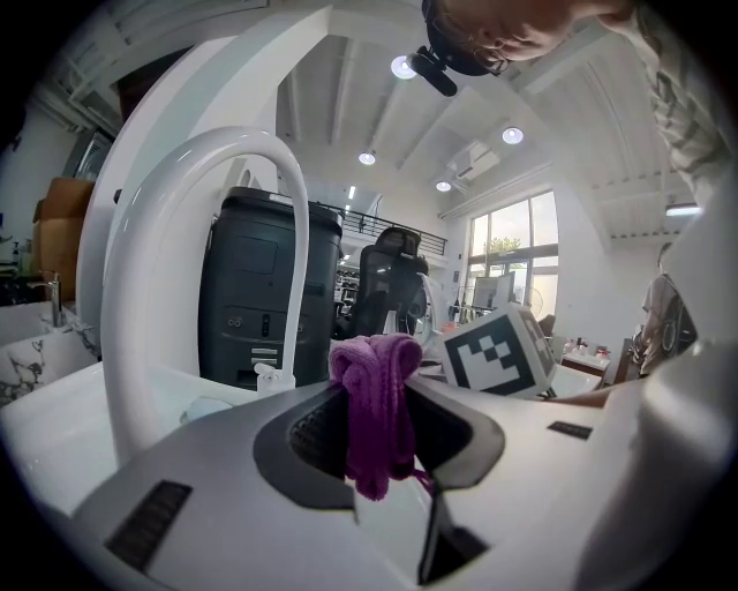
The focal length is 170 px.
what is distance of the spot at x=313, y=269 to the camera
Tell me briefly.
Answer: Around 66.5 cm.
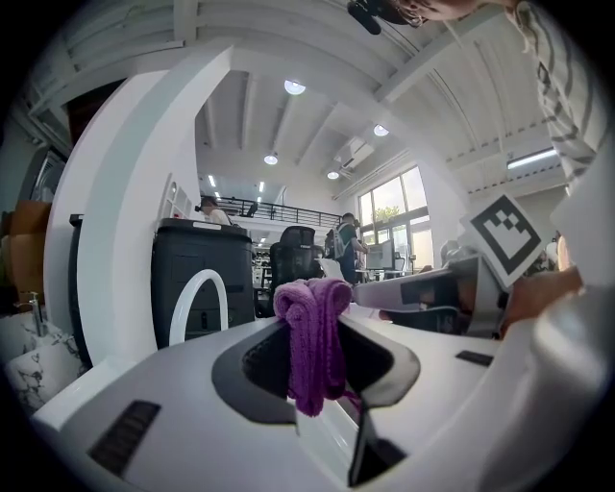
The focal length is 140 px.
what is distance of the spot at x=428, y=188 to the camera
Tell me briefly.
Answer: Around 350.2 cm.
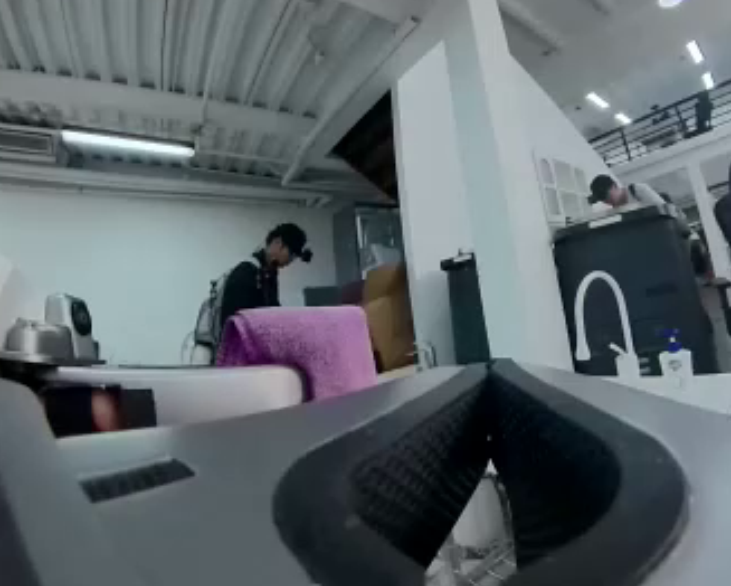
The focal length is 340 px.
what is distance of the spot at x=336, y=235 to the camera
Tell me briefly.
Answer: Around 321.3 cm.
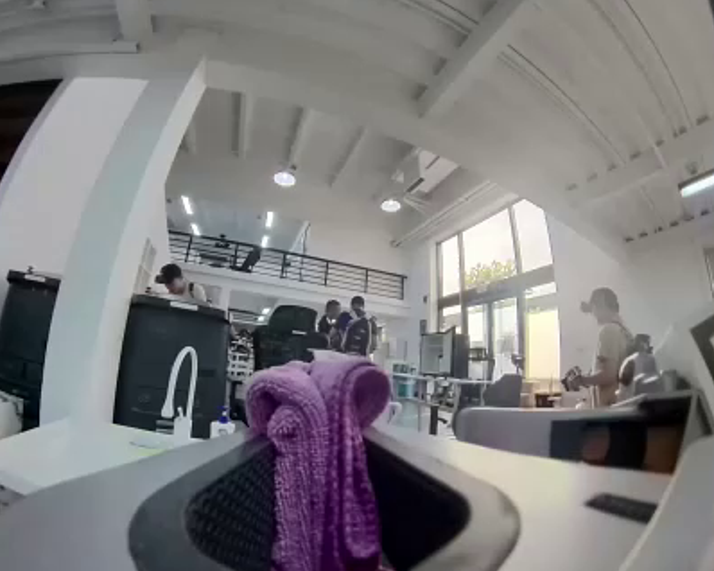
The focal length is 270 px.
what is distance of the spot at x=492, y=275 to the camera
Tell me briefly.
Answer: Around 563.7 cm.
